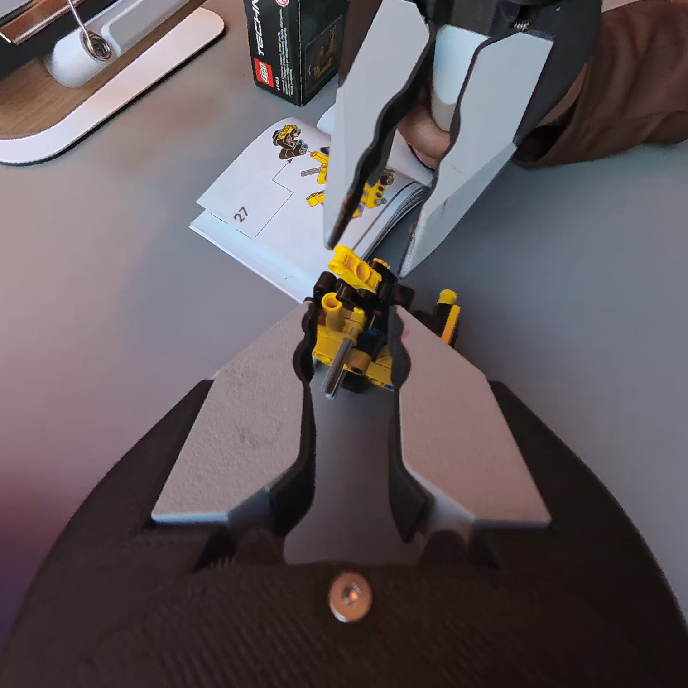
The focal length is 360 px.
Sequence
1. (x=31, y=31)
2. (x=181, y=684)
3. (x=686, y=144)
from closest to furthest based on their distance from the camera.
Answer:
(x=181, y=684)
(x=31, y=31)
(x=686, y=144)

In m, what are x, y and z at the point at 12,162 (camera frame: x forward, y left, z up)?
(0.233, 0.206, 0.113)

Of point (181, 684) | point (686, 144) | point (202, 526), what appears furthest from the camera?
point (686, 144)

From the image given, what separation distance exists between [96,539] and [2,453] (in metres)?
0.145

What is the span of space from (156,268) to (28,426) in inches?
3.74

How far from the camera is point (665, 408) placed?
7.12 inches

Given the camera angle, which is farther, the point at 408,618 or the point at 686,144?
the point at 686,144

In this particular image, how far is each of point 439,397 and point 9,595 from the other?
17.4 centimetres

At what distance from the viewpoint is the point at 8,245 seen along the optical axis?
209 millimetres

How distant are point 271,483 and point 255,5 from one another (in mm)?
294

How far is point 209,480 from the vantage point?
7.0 cm

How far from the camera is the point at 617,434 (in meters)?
0.175

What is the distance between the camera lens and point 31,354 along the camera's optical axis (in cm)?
18.1

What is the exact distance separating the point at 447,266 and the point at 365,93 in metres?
0.104

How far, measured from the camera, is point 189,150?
0.821 feet

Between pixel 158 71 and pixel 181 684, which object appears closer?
pixel 181 684

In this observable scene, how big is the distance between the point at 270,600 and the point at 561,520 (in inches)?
1.94

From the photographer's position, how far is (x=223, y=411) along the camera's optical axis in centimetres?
8.6

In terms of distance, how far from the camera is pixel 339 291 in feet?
0.460

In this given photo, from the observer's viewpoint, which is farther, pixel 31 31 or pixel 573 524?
pixel 31 31

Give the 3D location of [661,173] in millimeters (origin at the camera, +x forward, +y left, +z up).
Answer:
(262, -236, 126)

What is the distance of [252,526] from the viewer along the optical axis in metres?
0.066

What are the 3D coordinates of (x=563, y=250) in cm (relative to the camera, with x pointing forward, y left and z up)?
(22.5, -13.9, 5.9)
